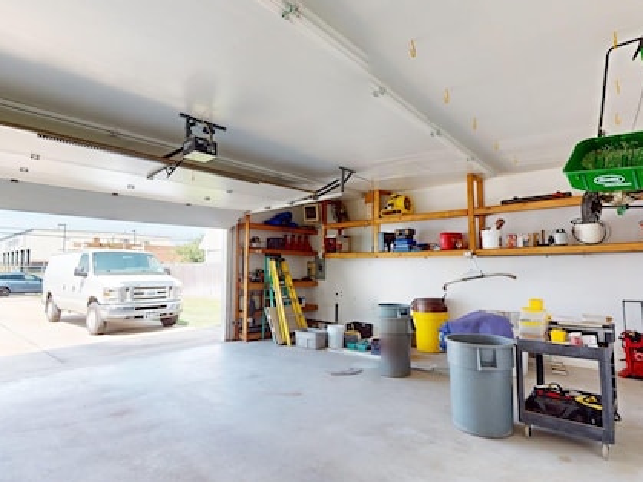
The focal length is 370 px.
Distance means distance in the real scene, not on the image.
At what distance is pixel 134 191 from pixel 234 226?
7.32 feet

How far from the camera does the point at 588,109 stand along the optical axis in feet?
12.2

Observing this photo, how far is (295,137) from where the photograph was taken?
171 inches

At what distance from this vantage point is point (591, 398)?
325cm

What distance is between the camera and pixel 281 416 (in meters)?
3.40

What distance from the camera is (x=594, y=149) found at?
261cm

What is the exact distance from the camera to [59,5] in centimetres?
204

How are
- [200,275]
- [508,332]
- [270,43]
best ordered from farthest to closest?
[200,275] > [508,332] > [270,43]

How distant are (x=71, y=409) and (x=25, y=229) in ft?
37.4

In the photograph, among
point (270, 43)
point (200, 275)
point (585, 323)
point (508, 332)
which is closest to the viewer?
point (270, 43)

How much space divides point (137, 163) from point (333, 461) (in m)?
3.64

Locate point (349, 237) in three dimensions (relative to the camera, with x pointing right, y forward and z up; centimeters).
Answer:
(57, 797, 9)

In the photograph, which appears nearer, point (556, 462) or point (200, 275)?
point (556, 462)

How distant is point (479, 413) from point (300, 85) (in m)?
3.07

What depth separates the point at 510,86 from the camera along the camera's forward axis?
10.6ft

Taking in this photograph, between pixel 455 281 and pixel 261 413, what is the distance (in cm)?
429

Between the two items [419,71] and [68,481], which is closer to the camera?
[68,481]

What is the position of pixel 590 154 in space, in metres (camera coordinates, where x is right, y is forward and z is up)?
(1.84, 2.62, 0.60)

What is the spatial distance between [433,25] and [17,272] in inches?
605

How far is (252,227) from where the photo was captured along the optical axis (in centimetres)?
749

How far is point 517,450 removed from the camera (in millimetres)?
2838

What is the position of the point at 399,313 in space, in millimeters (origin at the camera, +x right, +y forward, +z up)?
(1096, 5311, -1035)

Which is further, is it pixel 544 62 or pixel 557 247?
pixel 557 247
